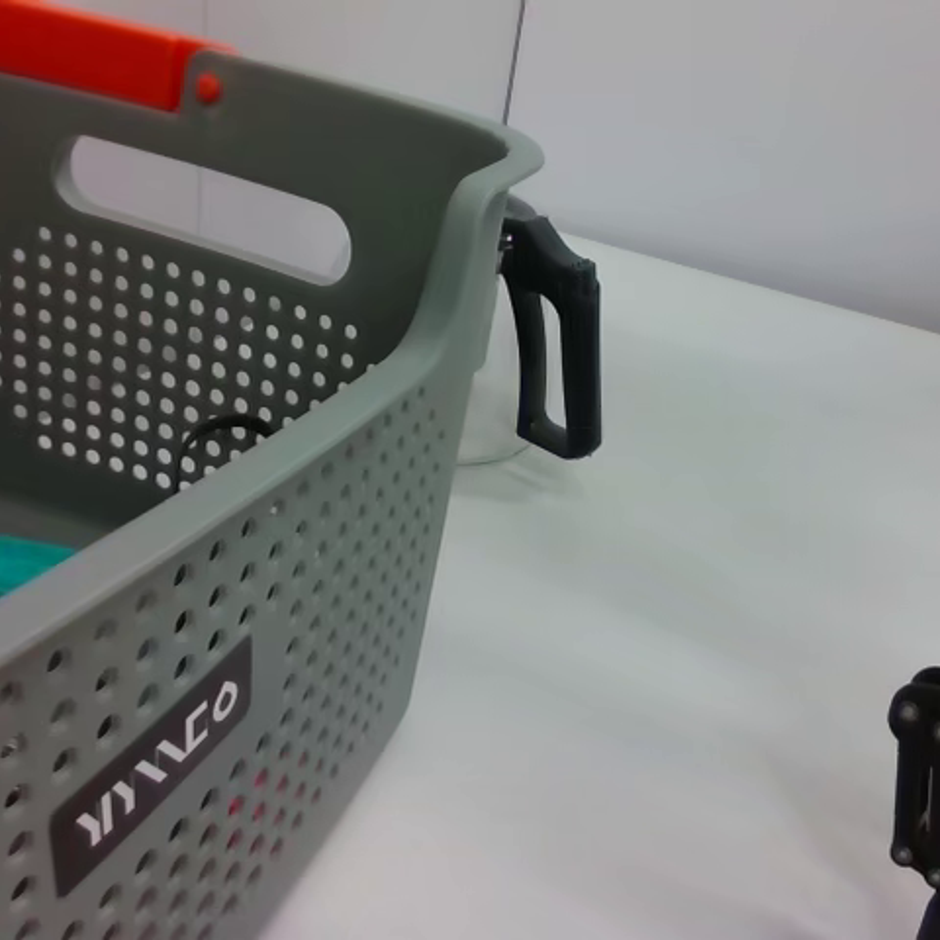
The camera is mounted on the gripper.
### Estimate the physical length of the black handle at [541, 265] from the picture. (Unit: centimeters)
I'd put the black handle at [541, 265] at 11.2 centimeters.

